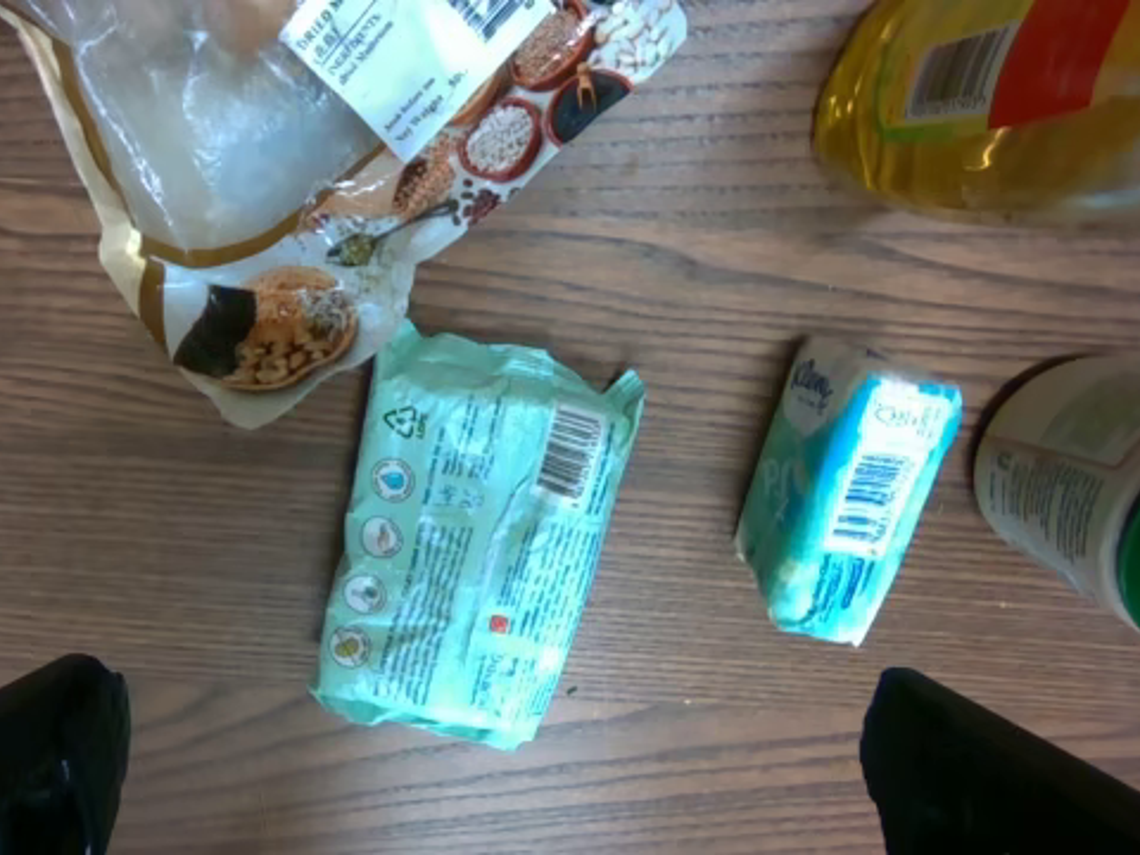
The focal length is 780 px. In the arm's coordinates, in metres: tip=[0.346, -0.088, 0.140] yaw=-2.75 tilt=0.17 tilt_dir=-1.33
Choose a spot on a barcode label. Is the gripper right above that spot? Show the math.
Barcode label: at (573, 450)
Spot straight below the gripper: (475, 422)
Gap right in the image ≈ 0.028 m
Gap up in the image ≈ -0.007 m
Image right, in the arm's axes = (cos(yaw), sin(yaw)) = (cos(-2.75), sin(-2.75)) = (-0.924, -0.382)
Image up, in the arm's axes = (-sin(yaw), cos(yaw)) = (0.382, -0.924)
Move = gap right · image right + gap up · image up = 0.028 · (-0.924, -0.382) + (-0.007) · (0.382, -0.924) = (-0.029, -0.004) m
Target = tip + move = (0.346, -0.088) + (-0.029, -0.004) = (0.317, -0.092) m
Length of the move = √((-0.029)² + (-0.004)²) = 0.029 m
Lined up (within 0.02 m)? 0.029 ≥ 0.02, so no
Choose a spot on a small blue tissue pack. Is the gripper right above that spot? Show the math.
Small blue tissue pack: at (870, 416)
Spot straight below the gripper: (475, 422)
Gap right in the image ≈ 0.097 m
Gap up in the image ≈ 0.011 m
Image right, in the arm's axes = (cos(yaw), sin(yaw)) = (cos(-2.75), sin(-2.75)) = (-0.924, -0.382)
Image up, in the arm's axes = (-sin(yaw), cos(yaw)) = (0.382, -0.924)
Move = gap right · image right + gap up · image up = 0.097 · (-0.924, -0.382) + 0.011 · (0.382, -0.924) = (-0.085, -0.047) m
Target = tip + move = (0.346, -0.088) + (-0.085, -0.047) = (0.261, -0.135) m
Length of the move = √((-0.085)² + (-0.047)²) = 0.097 m
Lined up (within 0.02 m)? 0.097 ≥ 0.02, so no
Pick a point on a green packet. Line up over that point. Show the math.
Green packet: at (495, 442)
Spot straight below the gripper: (475, 422)
Gap right in the image ≈ 0.006 m
Gap up in the image ≈ -0.006 m
Image right, in the arm's axes = (cos(yaw), sin(yaw)) = (cos(-2.75), sin(-2.75)) = (-0.924, -0.382)
Image up, in the arm's axes = (-sin(yaw), cos(yaw)) = (0.382, -0.924)
Move = gap right · image right + gap up · image up = 0.006 · (-0.924, -0.382) + (-0.006) · (0.382, -0.924) = (-0.008, 0.003) m
Target = tip + move = (0.346, -0.088) + (-0.008, 0.003) = (0.338, -0.085) m
Length of the move = √((-0.008)² + 0.003²) = 0.009 m
Lined up to begin with (within 0.02 m)? 0.009 < 0.02, so yes
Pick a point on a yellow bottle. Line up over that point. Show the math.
Yellow bottle: at (1012, 110)
Spot straight below the gripper: (475, 422)
Gap right in the image ≈ 0.095 m
Gap up in the image ≈ 0.076 m
Image right, in the arm's axes = (cos(yaw), sin(yaw)) = (cos(-2.75), sin(-2.75)) = (-0.924, -0.382)
Image up, in the arm's axes = (-sin(yaw), cos(yaw)) = (0.382, -0.924)
Move = gap right · image right + gap up · image up = 0.095 · (-0.924, -0.382) + 0.076 · (0.382, -0.924) = (-0.059, -0.107) m
Target = tip + move = (0.346, -0.088) + (-0.059, -0.107) = (0.287, -0.195) m
Length of the move = √((-0.059)² + (-0.107)²) = 0.122 m
Lined up to begin with (within 0.02 m)? 0.122 ≥ 0.02, so no
